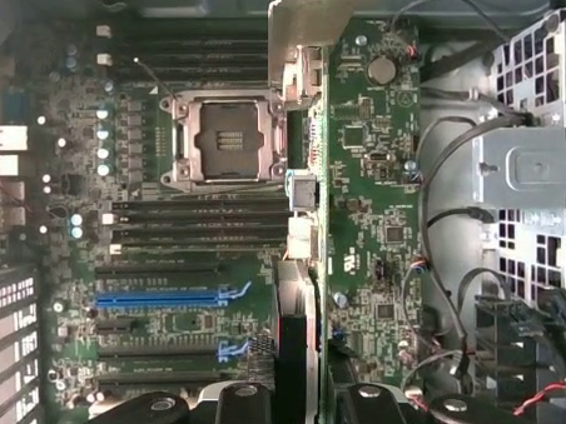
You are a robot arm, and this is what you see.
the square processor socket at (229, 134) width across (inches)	3.2
